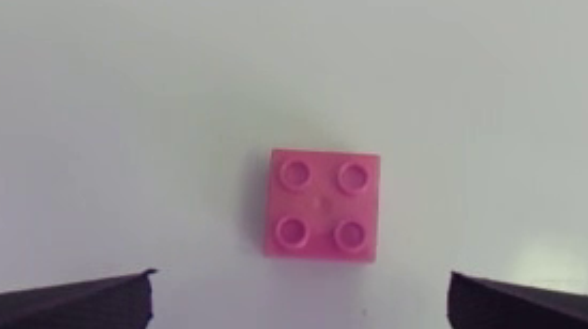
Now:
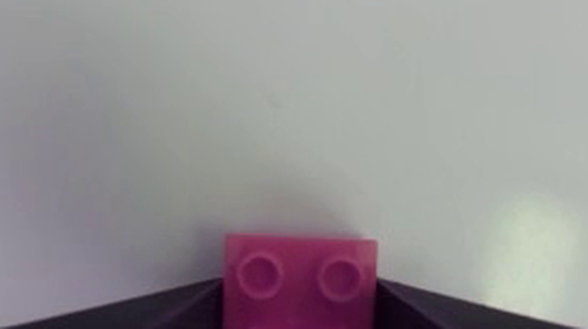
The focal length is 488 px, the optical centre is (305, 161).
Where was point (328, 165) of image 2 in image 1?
[364, 117]
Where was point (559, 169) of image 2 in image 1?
[537, 130]
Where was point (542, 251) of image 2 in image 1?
[525, 189]
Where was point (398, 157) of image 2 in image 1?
[415, 113]
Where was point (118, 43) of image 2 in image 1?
[210, 27]
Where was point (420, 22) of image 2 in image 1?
[431, 21]
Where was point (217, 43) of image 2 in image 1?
[285, 30]
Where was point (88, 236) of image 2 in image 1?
[179, 164]
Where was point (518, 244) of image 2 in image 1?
[506, 183]
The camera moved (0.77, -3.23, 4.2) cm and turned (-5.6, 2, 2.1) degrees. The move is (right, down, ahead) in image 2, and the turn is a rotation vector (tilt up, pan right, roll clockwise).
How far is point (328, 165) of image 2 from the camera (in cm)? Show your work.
Match in image 1: (364, 117)
Lens distortion: small
Without the rotation = (364, 117) rotated by (5.6, -2, -2.1) degrees = (345, 67)
Parallax in y = 67 − 165 = -98 px
Pixels from centre = 67 − 161 = -94 px
Depth = (focal length × move down − pixels from centre × move ahead) ÷ parallax = (488 × (-3.23) − (-94) × 4.2) ÷ (-98) = (-1576.24 − (-394.8)) ÷ (-98) = -1181.44 ÷ (-98) = 12.1 cm
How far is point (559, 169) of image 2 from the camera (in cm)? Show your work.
Match in image 1: (537, 130)
Lens distortion: too large to triangulate
Depth ≈ 12.0 cm
